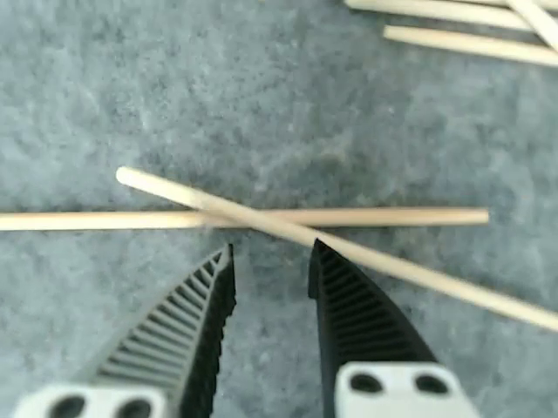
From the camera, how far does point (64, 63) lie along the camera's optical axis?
139 mm

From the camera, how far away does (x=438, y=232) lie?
141 mm

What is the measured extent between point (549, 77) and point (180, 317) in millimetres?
146

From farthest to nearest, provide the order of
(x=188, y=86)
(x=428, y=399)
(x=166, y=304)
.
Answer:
(x=188, y=86) → (x=166, y=304) → (x=428, y=399)

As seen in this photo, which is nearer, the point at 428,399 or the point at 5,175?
the point at 428,399

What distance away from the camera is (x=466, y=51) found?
138mm

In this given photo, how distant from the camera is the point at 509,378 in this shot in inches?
5.72

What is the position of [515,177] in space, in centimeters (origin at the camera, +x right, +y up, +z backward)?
(8.4, 1.2, -14.0)

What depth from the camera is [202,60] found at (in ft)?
0.45

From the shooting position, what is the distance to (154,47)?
138 millimetres

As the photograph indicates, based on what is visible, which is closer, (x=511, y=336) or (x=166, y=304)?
(x=166, y=304)

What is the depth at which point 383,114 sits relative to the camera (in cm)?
13.9

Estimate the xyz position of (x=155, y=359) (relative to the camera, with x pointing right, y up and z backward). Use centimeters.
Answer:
(-2.6, -3.1, -8.4)

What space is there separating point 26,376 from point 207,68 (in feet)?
0.42

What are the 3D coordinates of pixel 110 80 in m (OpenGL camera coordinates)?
(-0.059, 0.046, -0.139)

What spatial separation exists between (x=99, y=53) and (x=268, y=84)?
0.06 metres

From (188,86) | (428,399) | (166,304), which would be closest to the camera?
(428,399)

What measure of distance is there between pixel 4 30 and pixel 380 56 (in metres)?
0.13

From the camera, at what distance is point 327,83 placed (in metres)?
0.14

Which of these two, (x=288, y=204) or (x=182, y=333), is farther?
(x=288, y=204)

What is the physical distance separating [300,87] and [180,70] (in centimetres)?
4.3

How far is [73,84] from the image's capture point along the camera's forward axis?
0.14m
